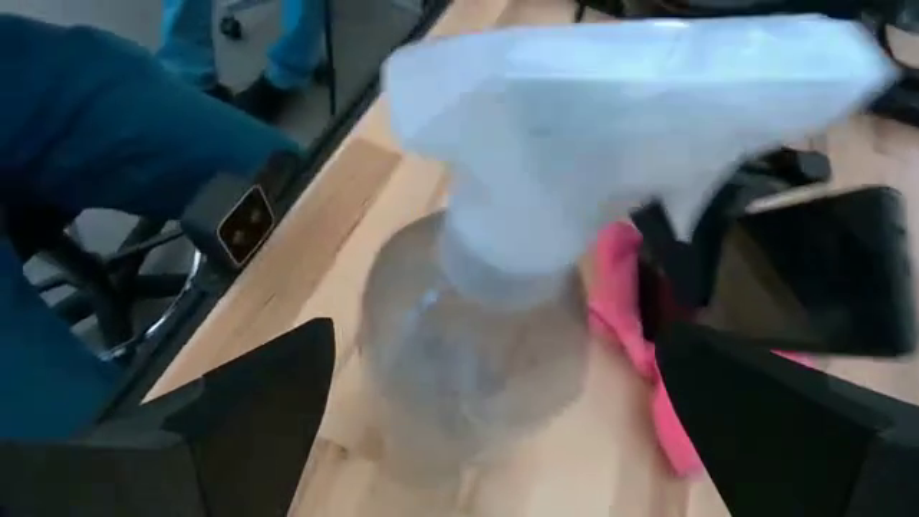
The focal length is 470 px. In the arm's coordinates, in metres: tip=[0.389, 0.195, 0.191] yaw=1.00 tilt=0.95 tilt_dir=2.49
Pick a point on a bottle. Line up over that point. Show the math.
Bottle: pixel (585, 121)
Where the gripper would land: (436, 474)
Offset right in the image ≈ 0.010 m
Offset up in the image ≈ 0.029 m
Image right, in the arm's axes = (cos(yaw), sin(yaw)) = (cos(1.00), sin(1.00)) = (0.540, 0.841)
Image up, in the arm's axes = (-sin(yaw), cos(yaw)) = (-0.841, 0.540)
Move = offset right × image right + offset up × image up = 0.010 × (0.540, 0.841) + 0.029 × (-0.841, 0.540) = (-0.019, 0.024) m
Goal = tip + move = (0.389, 0.195) + (-0.019, 0.024) = (0.370, 0.219) m
Length of the move = √((-0.019)² + 0.024²) = 0.031 m
Lined up already (within 0.02 m)? 0.031 ≥ 0.02, so no
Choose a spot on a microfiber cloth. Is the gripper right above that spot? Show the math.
Microfiber cloth: pixel (613, 292)
Where the gripper would land: (436, 474)
Offset right in the image ≈ 0.120 m
Offset up in the image ≈ 0.118 m
Image right, in the arm's axes = (cos(yaw), sin(yaw)) = (cos(1.00), sin(1.00)) = (0.540, 0.841)
Image up, in the arm's axes = (-sin(yaw), cos(yaw)) = (-0.841, 0.540)
Move = offset right × image right + offset up × image up = 0.120 × (0.540, 0.841) + 0.118 × (-0.841, 0.540) = (-0.034, 0.165) m
Goal = tip + move = (0.389, 0.195) + (-0.034, 0.165) = (0.355, 0.360) m
Length of the move = √((-0.034)² + 0.165²) = 0.168 m
Lined up (within 0.02 m)? 0.168 ≥ 0.02, so no
